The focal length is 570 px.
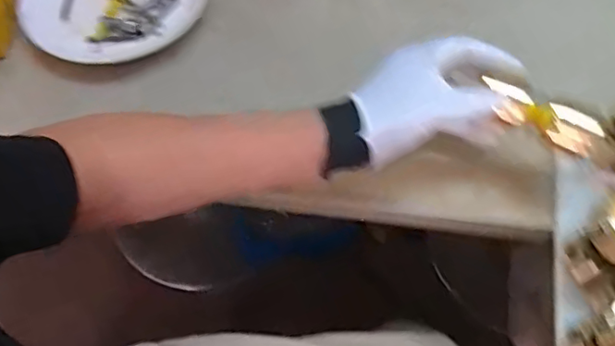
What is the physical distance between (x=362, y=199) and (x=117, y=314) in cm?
75.0

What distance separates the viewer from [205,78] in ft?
1.980

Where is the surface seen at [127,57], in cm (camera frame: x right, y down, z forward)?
(-18.6, -11.8, 56.5)

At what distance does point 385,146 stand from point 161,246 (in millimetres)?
804

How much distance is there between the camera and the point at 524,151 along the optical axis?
0.511 m

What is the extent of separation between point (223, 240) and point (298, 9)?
25.90 inches

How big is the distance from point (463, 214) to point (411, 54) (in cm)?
16.2

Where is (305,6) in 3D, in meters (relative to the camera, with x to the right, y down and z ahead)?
(-0.002, -0.186, 0.630)

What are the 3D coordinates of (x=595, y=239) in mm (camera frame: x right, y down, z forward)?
(213, 49, 443)

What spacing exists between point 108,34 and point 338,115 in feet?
0.931

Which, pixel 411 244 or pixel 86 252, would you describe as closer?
pixel 86 252

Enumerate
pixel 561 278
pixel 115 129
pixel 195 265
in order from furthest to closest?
pixel 195 265, pixel 561 278, pixel 115 129

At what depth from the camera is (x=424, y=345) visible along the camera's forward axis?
2.186 ft

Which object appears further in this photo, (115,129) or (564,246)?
(564,246)

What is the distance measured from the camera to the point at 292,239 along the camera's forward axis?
119.8cm

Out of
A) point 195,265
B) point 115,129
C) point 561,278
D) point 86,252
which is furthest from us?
point 195,265

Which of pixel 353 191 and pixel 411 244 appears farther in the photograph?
pixel 411 244

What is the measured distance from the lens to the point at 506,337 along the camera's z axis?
114.3 cm

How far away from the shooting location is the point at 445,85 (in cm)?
44.8

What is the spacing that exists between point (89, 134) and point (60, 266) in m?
0.681

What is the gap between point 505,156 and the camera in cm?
51.8

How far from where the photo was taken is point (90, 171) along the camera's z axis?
1.366 ft

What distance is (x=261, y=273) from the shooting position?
3.941ft
